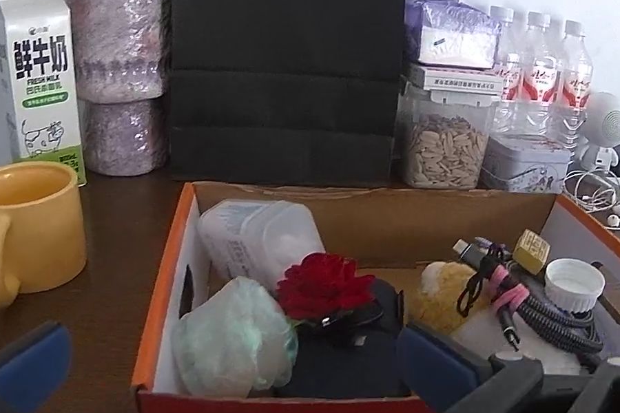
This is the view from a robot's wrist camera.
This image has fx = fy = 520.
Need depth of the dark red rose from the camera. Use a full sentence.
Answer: The range from the camera to the dark red rose is 0.269 meters.
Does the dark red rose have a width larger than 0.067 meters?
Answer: no
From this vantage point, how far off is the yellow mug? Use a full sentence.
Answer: The depth of the yellow mug is 0.344 meters.
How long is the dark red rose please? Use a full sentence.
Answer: The maximum extent of the dark red rose is roughly 0.051 meters.
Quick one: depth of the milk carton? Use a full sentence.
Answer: The milk carton appears at a camera distance of 0.484 meters.
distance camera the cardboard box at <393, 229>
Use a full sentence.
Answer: The cardboard box at <393, 229> sits 0.403 meters from the camera.
